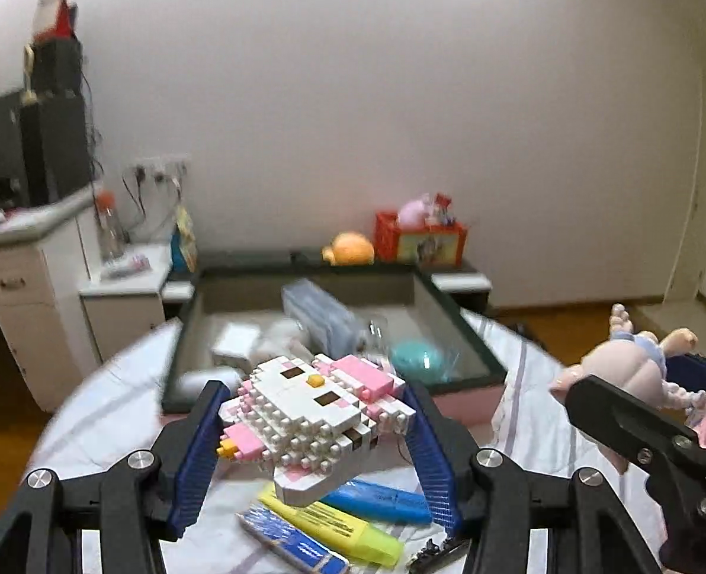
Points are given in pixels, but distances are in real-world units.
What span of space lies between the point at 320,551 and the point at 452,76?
157.5 centimetres

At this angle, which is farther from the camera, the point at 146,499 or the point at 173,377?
the point at 173,377

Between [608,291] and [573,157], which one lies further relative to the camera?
[608,291]

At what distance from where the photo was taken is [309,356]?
1.014ft

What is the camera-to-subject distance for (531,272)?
1.816 metres

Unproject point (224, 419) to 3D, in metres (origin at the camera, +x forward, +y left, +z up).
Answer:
(0.096, 0.037, -0.038)

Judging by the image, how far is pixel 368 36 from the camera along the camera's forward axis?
3.787 ft

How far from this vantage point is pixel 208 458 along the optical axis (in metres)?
0.087

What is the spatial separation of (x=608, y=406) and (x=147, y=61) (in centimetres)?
150.6

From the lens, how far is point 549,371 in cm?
37.2

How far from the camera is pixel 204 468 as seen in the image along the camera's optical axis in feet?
0.270

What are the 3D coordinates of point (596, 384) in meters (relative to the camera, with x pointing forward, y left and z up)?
(0.099, -0.082, -0.031)

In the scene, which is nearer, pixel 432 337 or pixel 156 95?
pixel 432 337

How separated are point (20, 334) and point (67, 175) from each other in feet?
1.850

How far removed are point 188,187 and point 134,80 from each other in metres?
0.493

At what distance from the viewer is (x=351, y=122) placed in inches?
51.15

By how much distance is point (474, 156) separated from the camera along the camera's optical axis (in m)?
1.468
